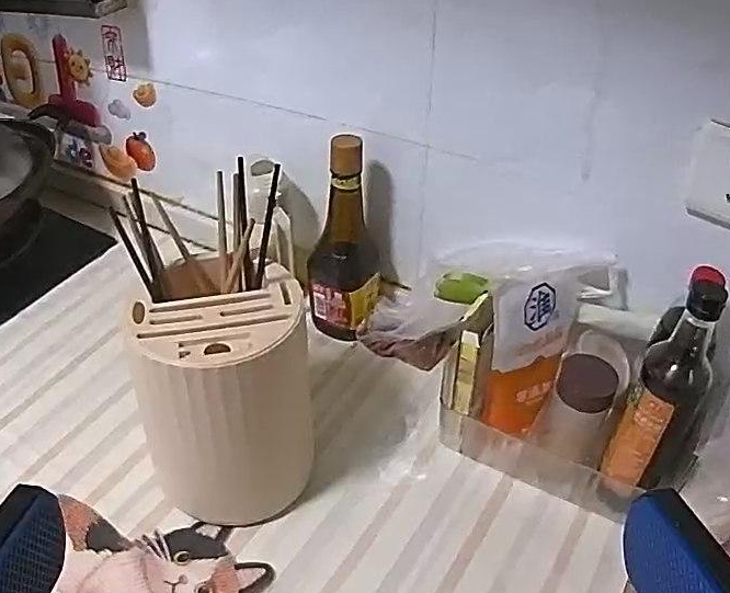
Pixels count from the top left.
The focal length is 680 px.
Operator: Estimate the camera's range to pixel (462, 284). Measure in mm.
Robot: 654 mm
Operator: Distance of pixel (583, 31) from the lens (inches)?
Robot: 20.6 in
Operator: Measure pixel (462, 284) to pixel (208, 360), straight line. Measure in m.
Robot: 0.282 m
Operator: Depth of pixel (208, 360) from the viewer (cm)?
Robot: 46.7 cm
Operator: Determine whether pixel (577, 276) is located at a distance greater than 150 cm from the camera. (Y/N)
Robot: N
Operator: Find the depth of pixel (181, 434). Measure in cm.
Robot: 50.5 cm
